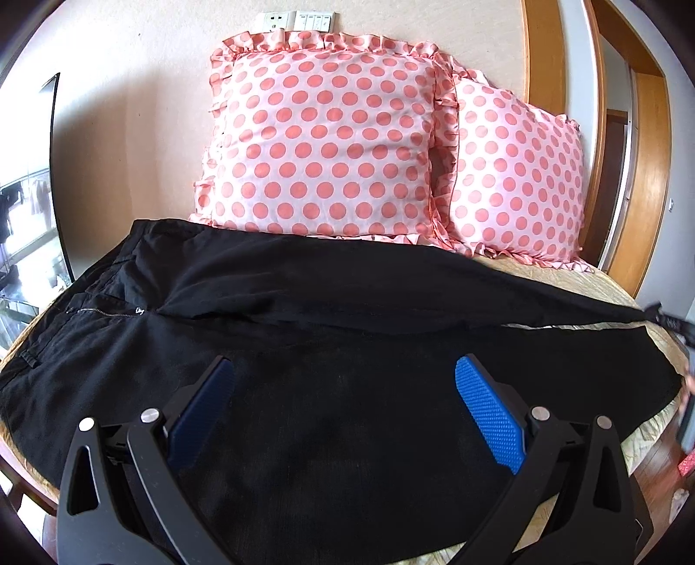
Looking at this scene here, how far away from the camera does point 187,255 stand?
359 millimetres

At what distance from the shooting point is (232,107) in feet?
1.30

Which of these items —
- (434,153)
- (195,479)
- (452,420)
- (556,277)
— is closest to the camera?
(195,479)

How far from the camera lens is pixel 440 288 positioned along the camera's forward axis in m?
0.32

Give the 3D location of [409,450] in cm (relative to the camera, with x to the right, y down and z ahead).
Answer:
(4.2, 11.0, 14.9)

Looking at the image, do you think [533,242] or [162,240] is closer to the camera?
[162,240]

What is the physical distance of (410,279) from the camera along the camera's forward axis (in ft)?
1.10

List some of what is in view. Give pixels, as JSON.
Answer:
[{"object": "wall socket plate", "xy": [298, 20]}, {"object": "yellowish cover", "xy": [608, 283]}]

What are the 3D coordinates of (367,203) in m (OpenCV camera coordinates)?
(0.036, -0.141, 0.445)

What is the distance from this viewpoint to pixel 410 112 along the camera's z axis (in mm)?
419

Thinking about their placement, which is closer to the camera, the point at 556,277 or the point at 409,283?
the point at 409,283

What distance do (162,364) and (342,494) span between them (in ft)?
0.57

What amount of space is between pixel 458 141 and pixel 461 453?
0.56 meters

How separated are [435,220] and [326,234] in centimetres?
20.6

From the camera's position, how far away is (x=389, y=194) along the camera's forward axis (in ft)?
1.47

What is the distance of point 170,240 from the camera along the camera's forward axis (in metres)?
0.38

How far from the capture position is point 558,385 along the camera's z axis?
0.19 metres

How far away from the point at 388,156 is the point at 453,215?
18.4 cm
